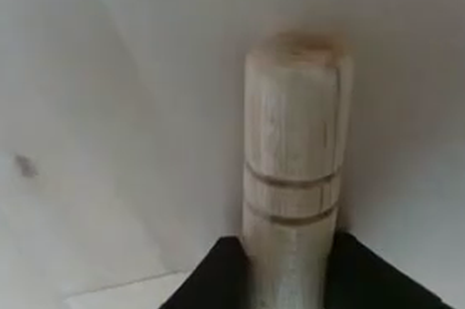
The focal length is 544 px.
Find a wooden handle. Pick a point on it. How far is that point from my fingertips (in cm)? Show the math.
Where the fingertips would meet: at (277, 255), depth ≈ 11.0 cm
Wooden handle: at (291, 173), depth ≈ 8.2 cm
Ahead = object depth − fingertip depth = 8.2 − 11.0 = -2.8 cm
Right of the fingertips ≈ 0.0 cm
Down from the fingertips ≈ -1.7 cm
Distance = √(ahead² + right² + down²) = √((-2.8)² + 0.0² + (-1.7)²) = 3.3 cm
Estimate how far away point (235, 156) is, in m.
0.093
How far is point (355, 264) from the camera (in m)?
0.089
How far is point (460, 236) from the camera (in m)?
0.092
